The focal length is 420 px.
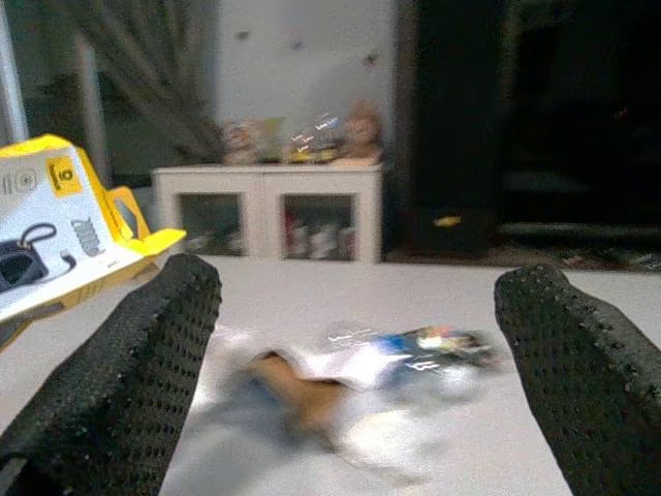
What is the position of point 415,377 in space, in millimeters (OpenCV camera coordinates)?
(81, 127, 396)

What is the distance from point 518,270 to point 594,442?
38mm

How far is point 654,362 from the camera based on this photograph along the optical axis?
0.204 ft

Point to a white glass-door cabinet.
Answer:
(272,211)

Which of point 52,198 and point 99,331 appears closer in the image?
point 99,331

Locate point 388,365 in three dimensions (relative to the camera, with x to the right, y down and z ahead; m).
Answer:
(0.056, 0.116, 0.397)

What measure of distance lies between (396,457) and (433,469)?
0.101 feet

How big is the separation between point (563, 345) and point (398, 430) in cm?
27.5

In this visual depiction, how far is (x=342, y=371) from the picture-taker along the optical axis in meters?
0.337

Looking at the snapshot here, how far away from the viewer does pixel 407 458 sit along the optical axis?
1.044 ft

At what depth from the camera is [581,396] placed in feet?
0.231

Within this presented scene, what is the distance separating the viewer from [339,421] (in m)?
0.330

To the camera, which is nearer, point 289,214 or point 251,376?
point 251,376

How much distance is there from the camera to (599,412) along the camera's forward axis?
6.6 centimetres

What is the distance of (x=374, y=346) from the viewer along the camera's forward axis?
13.84 inches

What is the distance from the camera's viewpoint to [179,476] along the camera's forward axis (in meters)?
0.305

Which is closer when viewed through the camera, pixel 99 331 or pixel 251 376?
pixel 99 331

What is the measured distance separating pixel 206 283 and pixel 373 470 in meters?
0.273
